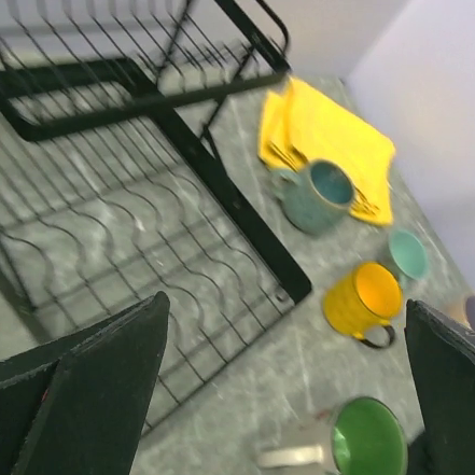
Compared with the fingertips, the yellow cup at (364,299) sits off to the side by 0.09 m right.
